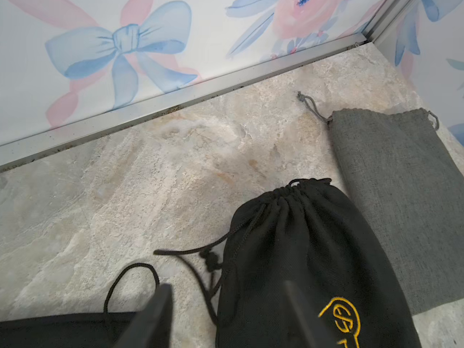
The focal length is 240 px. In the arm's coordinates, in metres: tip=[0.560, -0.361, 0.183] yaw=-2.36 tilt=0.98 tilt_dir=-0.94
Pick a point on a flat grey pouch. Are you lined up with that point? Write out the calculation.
Flat grey pouch: at (412, 195)
Where the gripper would land if lowered vertically: (191, 294)
Offset right in the image ≈ 0.277 m
Offset up in the image ≈ 0.106 m
Image right, in the arm's axes = (cos(yaw), sin(yaw)) = (cos(-2.36), sin(-2.36)) = (-0.710, -0.704)
Image up, in the arm's axes = (-sin(yaw), cos(yaw)) = (0.704, -0.710)
Move = offset right × image right + offset up × image up = 0.277 × (-0.710, -0.704) + 0.106 × (0.704, -0.710) = (-0.122, -0.270) m
New position = tip + move = (0.560, -0.361) + (-0.122, -0.270) = (0.438, -0.631) m
Length of the move = √((-0.122)² + (-0.270)²) = 0.296 m
Lined up (within 0.02 m)? 0.296 ≥ 0.02, so no
